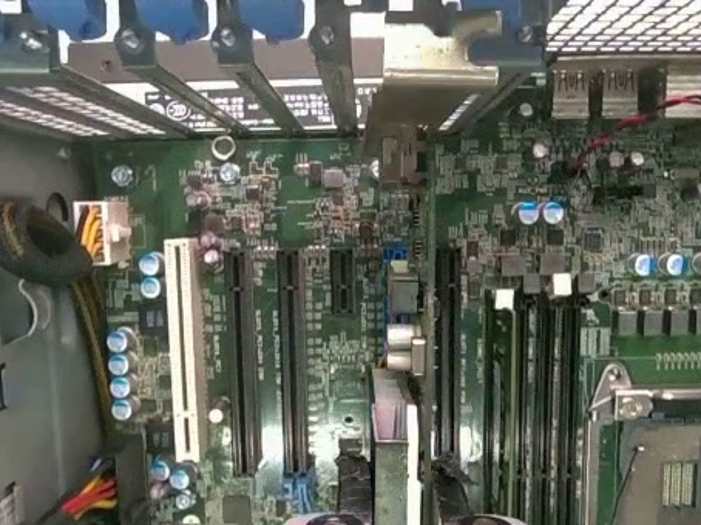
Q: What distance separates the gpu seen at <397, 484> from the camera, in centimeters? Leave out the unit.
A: 13.1
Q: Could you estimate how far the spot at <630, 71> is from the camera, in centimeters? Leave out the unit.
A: 21.4
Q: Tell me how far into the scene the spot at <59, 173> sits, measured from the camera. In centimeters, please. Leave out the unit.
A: 22.5
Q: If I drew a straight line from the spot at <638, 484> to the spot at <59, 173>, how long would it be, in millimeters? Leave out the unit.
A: 256
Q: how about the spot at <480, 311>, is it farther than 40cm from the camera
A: No
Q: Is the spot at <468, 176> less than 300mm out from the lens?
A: Yes
